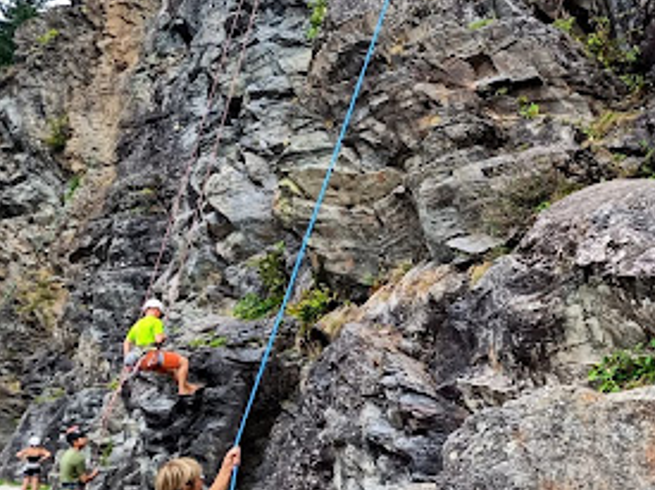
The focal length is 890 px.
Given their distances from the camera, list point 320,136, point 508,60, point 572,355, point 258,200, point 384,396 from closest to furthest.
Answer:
1. point 572,355
2. point 384,396
3. point 508,60
4. point 320,136
5. point 258,200

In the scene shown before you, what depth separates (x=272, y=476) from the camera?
13621 mm

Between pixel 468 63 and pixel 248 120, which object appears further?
pixel 248 120

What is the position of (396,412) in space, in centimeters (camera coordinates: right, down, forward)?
(87, 205, 1104)

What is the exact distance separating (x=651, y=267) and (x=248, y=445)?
8.79 metres

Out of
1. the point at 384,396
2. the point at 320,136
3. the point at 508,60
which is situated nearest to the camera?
the point at 384,396

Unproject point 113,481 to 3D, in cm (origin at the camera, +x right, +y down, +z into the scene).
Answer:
(-432, 483, 1931)

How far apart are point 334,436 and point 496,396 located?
109 inches

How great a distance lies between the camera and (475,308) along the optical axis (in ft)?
36.0

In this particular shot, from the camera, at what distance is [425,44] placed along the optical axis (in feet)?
47.0

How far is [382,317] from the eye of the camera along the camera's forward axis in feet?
42.1

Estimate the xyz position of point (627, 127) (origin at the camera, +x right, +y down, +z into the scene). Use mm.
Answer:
(4293, -1684, 12276)

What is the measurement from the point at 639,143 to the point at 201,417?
8718mm

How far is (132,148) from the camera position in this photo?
1401 inches

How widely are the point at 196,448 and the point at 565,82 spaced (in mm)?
8577

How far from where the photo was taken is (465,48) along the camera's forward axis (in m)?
14.0

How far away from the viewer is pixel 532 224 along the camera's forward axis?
11014 millimetres

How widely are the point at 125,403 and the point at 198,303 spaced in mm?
2816

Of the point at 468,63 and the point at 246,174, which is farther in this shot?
the point at 246,174

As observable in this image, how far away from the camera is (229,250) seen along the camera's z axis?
22.2m

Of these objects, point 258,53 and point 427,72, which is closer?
point 427,72

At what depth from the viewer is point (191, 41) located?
34.7 meters

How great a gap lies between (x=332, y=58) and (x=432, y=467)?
8.69m
